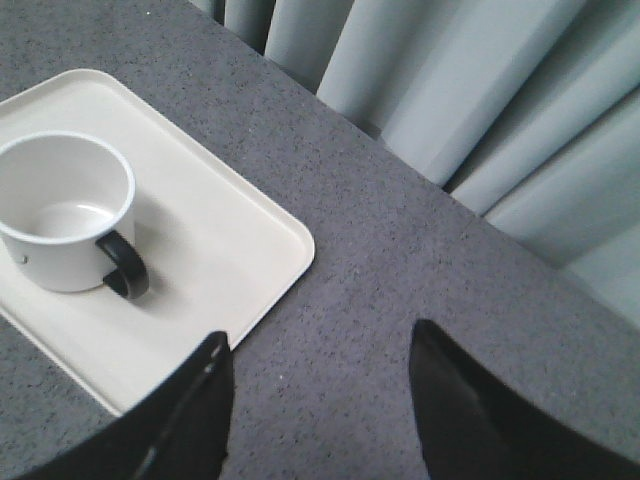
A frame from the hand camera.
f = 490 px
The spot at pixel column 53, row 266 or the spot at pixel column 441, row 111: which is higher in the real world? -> Of the spot at pixel column 53, row 266 and the spot at pixel column 441, row 111, the spot at pixel column 441, row 111 is higher.
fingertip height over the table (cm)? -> To bring its tips level with the table, the hand must descend 27.1 cm.
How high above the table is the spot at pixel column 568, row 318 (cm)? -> Measured up from the table, the spot at pixel column 568, row 318 is at 0.0 cm.
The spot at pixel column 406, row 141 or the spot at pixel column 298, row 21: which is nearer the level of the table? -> The one that's lower is the spot at pixel column 406, row 141.
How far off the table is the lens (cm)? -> The lens's height over the table is 38.1 cm.
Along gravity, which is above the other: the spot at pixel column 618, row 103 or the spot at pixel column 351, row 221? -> Of the spot at pixel column 618, row 103 and the spot at pixel column 351, row 221, the spot at pixel column 618, row 103 is higher.
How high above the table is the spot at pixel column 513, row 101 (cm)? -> Relative to the table, the height of the spot at pixel column 513, row 101 is 12.0 cm.
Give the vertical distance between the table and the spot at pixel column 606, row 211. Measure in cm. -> Measured up from the table, the spot at pixel column 606, row 211 is at 7.9 cm.
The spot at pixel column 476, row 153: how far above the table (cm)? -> Relative to the table, the height of the spot at pixel column 476, row 153 is 4.6 cm.
